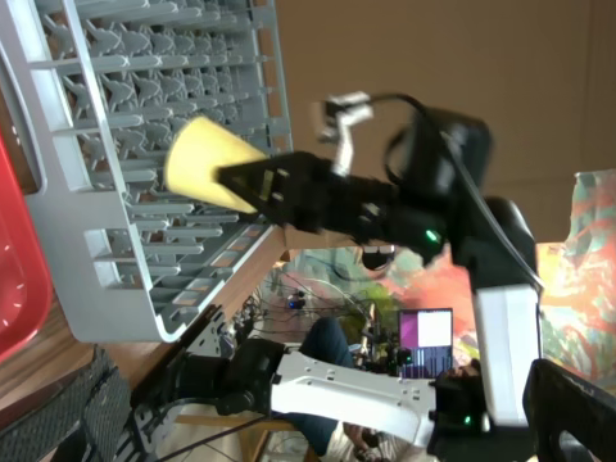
Input: Looking at this photo, what's the depth of the point at x=222, y=376 (inches)? Number only.
Output: 20.6
Input: How far from the camera would you say the point at x=529, y=44 is (inches)? Number only.
Output: 30.2
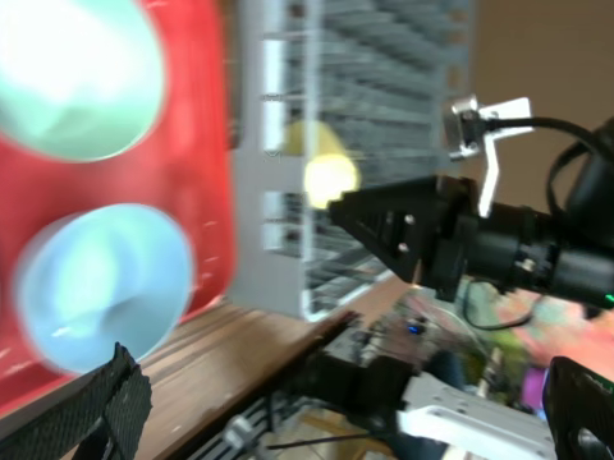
Input: Looking at this photo, what's the depth of the point at x=18, y=132 (inches)? Number only.
Output: 10.6
Input: How far from the camera would you say the point at x=297, y=118 is (inches)? Number only.
Output: 15.0
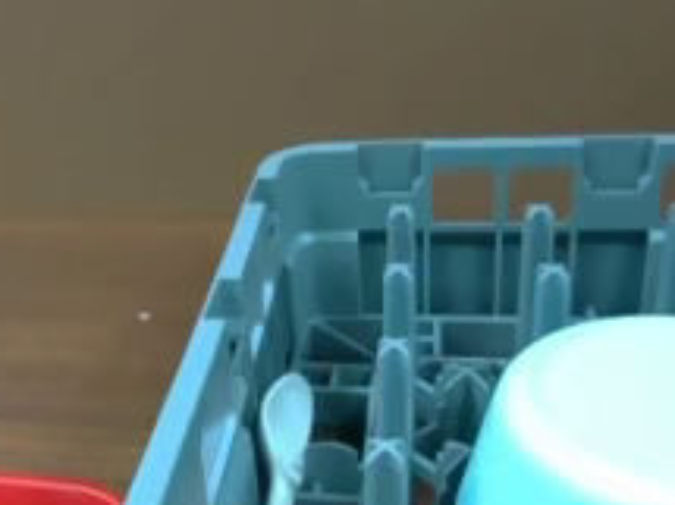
Input: Looking at this photo, what's the depth of the point at x=519, y=196 (inches)? Number only.
Output: 18.1
Input: How far from the camera would you say the point at x=673, y=208 is (inches)? Number only.
Output: 17.7
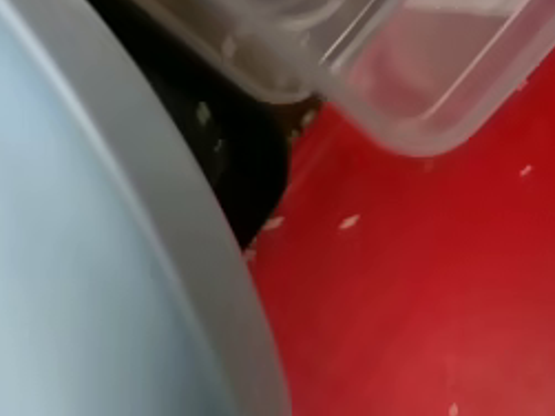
Input: Looking at this photo, what's the depth of the point at x=266, y=290 (inches)? Number only.
Output: 11.1
Input: How far from the camera would you say the point at x=465, y=282 is (inches)? Number only.
Output: 12.2
